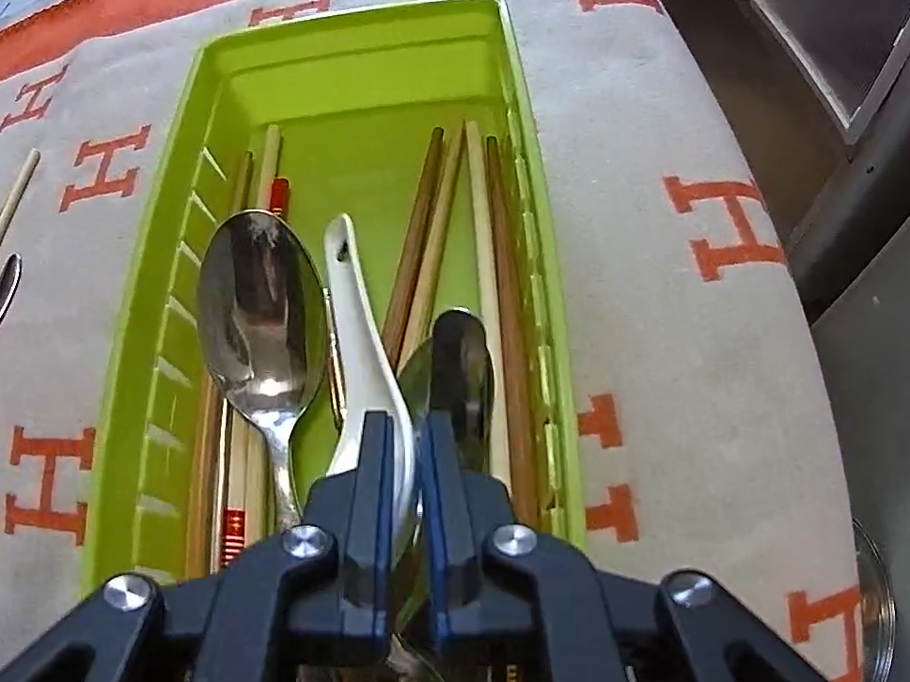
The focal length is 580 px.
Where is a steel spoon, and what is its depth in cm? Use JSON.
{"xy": [262, 333], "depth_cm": 16.0}
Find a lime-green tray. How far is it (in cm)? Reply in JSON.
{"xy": [356, 90], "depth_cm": 22.4}
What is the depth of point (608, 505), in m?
0.145
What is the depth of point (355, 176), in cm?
21.5
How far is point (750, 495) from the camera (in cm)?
13.7
